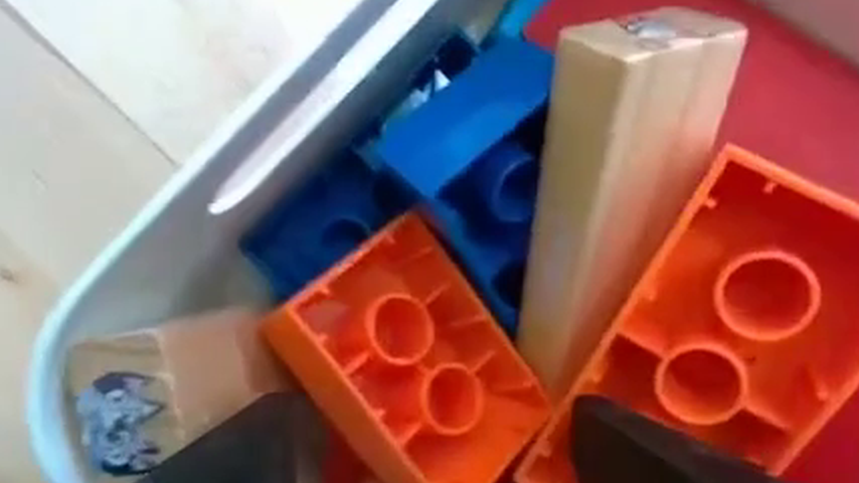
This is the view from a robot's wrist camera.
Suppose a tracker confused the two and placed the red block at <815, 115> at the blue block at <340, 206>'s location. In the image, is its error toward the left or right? left
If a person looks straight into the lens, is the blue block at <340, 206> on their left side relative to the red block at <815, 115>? no
